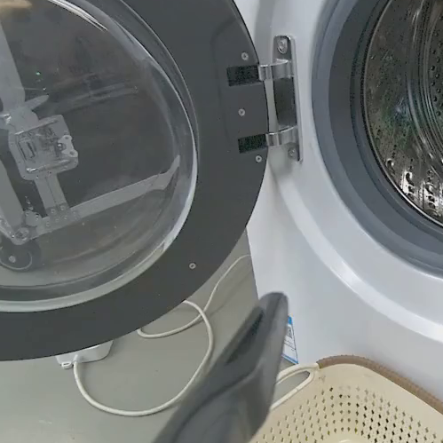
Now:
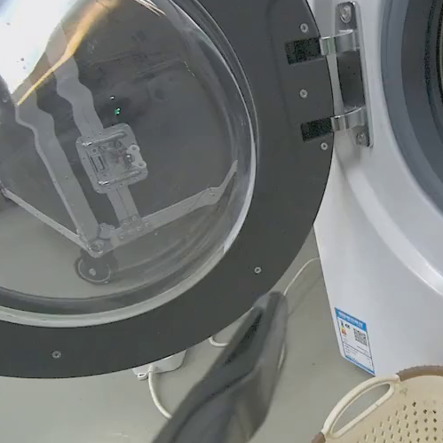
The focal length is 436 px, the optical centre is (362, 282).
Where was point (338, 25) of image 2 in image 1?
[275, 55]
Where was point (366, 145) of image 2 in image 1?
[296, 159]
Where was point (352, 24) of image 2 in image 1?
[287, 55]
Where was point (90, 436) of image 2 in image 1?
[10, 423]
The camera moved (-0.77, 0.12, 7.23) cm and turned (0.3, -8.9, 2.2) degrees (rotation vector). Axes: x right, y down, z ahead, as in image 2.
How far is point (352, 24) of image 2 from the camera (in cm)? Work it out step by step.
In image 1: (287, 55)
Lens distortion: small
Corrected for the turn = (287, 55) rotated by (-0.3, 8.9, -2.2) degrees = (347, 63)
Parallax in y = 63 - 24 = 39 px
Pixels from centre = 63 - 282 = -219 px
Depth = (focal length * move down - pixels from centre * move ahead) / parallax = (436 * 0.12 - (-219) * 7.23) / 39 = (52.32 - (-1583.37)) / 39 = 1635.69 / 39 = 41.9 cm
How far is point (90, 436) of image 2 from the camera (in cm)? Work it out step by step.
In image 1: (10, 423)
Lens distortion: too large to triangulate
Depth ~ 72.4 cm
